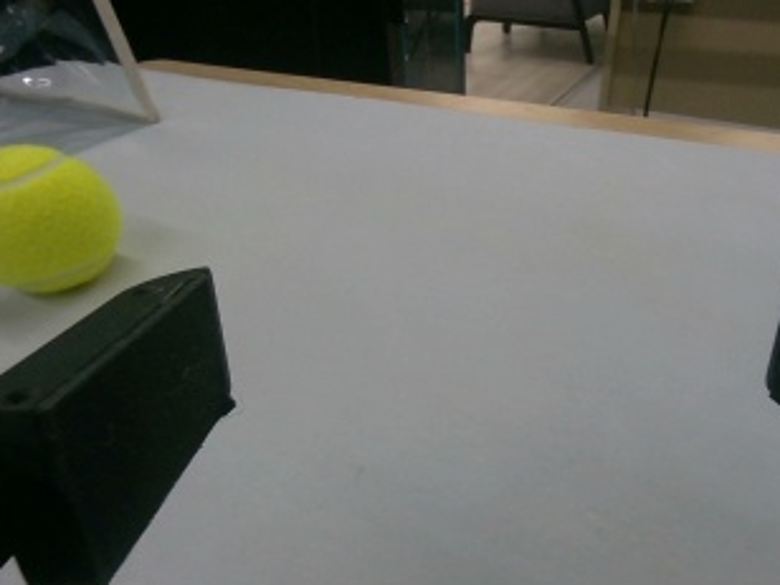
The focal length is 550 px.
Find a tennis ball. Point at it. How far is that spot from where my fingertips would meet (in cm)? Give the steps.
Where the fingertips would meet: at (501, 328), depth ~ 11.2 cm
Tennis ball: at (31, 219), depth ~ 22.9 cm
Ahead = object depth - fingertip depth = 22.9 - 11.2 = 11.7 cm
Right of the fingertips ~ -18.7 cm
Down from the fingertips ~ -3.9 cm
Straight-line distance = sqrt(ahead**2 + right**2 + down**2) = sqrt(11.7**2 + (-18.7)**2 + (-3.9)**2) = 22.4 cm
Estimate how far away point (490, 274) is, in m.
0.266
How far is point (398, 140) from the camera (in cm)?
40.9
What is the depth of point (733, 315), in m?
0.230
